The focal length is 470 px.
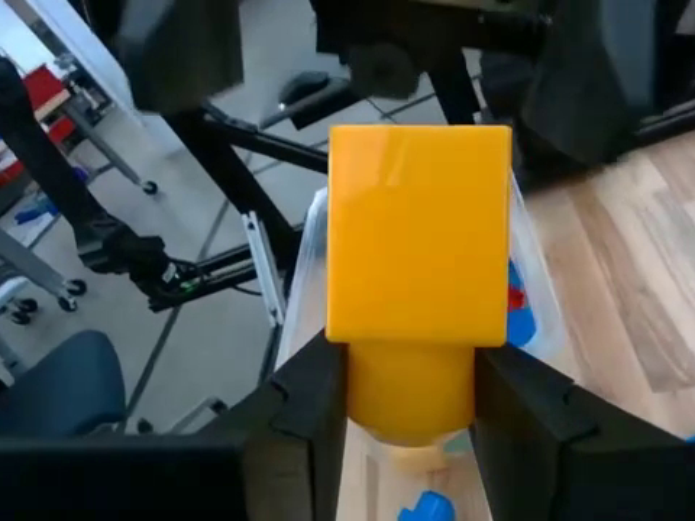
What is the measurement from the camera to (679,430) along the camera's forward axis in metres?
0.311

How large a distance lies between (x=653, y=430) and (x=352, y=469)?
0.391 meters

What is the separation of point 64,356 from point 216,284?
3.382 feet

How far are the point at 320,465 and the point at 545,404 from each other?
0.034 metres

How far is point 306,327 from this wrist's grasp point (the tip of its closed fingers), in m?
0.260

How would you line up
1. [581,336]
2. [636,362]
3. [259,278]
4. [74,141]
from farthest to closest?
[74,141]
[259,278]
[581,336]
[636,362]

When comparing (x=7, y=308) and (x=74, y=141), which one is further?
(x=74, y=141)

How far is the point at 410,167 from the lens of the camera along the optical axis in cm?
8.0

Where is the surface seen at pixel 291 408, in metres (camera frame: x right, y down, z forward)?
(-0.008, 0.021, 0.066)

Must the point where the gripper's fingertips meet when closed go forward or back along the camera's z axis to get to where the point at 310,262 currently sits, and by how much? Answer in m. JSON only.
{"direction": "forward", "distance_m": 0.295}

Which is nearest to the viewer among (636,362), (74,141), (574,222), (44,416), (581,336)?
(636,362)

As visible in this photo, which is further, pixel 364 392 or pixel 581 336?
pixel 581 336

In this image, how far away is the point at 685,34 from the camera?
0.131 metres

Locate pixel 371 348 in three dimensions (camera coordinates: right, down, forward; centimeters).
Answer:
(0.5, 1.6, 8.7)

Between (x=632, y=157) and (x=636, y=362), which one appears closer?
(x=636, y=362)

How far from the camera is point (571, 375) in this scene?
1.231 ft

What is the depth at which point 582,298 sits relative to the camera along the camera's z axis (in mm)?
418

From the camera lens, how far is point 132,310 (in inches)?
108.26

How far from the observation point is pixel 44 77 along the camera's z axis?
3486 millimetres

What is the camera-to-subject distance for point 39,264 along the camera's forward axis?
9.862 feet

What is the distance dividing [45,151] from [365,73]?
0.624 metres

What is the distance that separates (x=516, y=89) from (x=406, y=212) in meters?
0.455

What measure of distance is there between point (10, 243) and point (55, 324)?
1.939 feet

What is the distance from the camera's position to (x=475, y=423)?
0.091m

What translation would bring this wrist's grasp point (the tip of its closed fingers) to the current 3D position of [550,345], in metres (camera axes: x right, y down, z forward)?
(0.092, 0.025, 0.132)

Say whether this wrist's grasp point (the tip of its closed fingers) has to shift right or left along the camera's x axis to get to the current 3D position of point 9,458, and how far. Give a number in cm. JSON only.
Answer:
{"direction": "left", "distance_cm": 3.9}

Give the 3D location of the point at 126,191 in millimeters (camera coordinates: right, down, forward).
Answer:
(-2005, -627, 4334)
